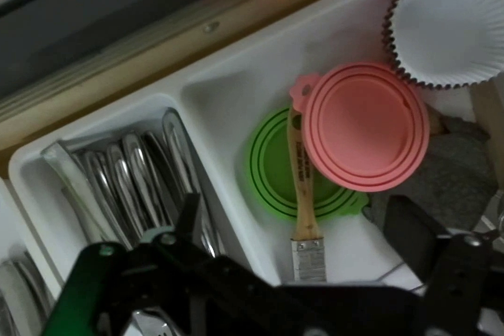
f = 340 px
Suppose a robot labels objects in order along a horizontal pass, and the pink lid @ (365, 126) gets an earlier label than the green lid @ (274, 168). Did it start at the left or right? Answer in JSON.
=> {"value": "right"}
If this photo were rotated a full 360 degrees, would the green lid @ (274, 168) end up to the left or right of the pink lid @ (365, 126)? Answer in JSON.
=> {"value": "left"}
